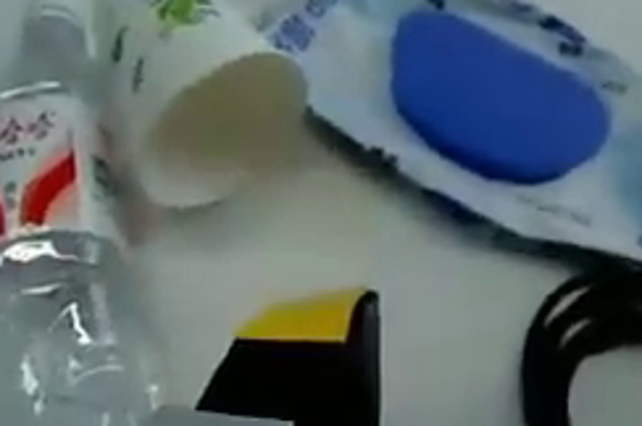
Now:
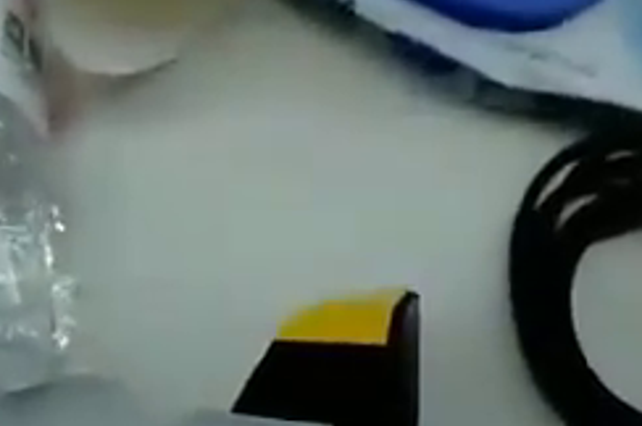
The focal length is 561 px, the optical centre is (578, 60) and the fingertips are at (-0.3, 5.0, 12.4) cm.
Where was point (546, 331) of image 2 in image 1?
out of view
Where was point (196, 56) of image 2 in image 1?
[253, 192]
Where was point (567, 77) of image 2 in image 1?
[567, 227]
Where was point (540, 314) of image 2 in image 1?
[545, 414]
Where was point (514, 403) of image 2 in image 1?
out of view
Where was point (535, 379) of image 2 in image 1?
out of view
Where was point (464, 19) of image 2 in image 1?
[482, 172]
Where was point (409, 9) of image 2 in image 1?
[437, 163]
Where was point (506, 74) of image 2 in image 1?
[518, 225]
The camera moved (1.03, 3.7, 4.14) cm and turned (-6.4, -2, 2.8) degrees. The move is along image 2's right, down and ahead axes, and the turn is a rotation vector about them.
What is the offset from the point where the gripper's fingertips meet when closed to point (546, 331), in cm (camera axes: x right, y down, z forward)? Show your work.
Same point in image 1: out of view, so can't triangulate
Estimated depth ≈ 14.2 cm
Right of the camera ≈ -0.9 cm
Down from the camera ≈ 7.5 cm
From the fingertips = (right, down, depth) - fingertips = (-0.9, 7.5, 14.2) - (-0.3, 5.0, 12.4) = (-0.6, 2.5, 1.8) cm
If I closed now, would that point be between the fingertips? no
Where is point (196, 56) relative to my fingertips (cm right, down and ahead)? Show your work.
Same point in image 1: (253, 192)
Lens distortion: too large to triangulate
Estimated depth ≈ 15.5 cm
Right of the camera ≈ -12.7 cm
Down from the camera ≈ -0.1 cm
From the fingertips = (right, down, depth) - fingertips = (-12.7, -0.1, 15.5) - (-0.3, 5.0, 12.4) = (-12.4, -5.1, 3.1) cm
If I closed now, would that point be between the fingertips? no
